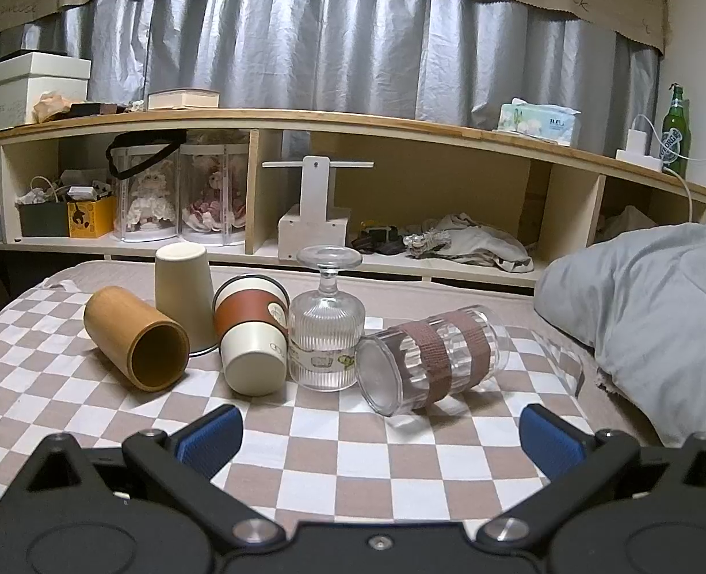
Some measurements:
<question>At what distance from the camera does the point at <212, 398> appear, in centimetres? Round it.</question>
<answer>38 centimetres or so.</answer>
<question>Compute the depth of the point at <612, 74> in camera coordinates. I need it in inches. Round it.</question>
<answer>Somewhere near 37 inches.</answer>
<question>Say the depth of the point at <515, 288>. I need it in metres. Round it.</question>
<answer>0.88 metres or so.</answer>
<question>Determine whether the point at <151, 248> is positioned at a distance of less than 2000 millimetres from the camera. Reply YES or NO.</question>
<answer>YES</answer>
